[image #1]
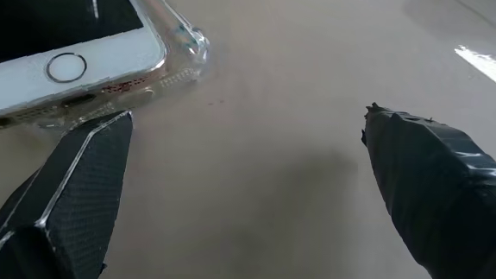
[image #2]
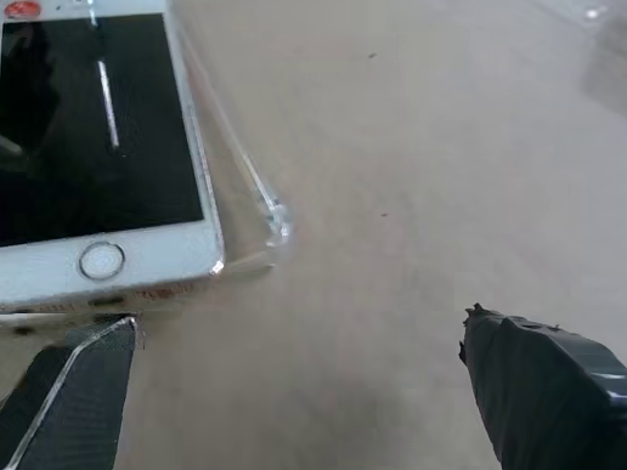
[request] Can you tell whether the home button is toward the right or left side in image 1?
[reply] Left.
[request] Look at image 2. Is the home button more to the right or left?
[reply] Left.
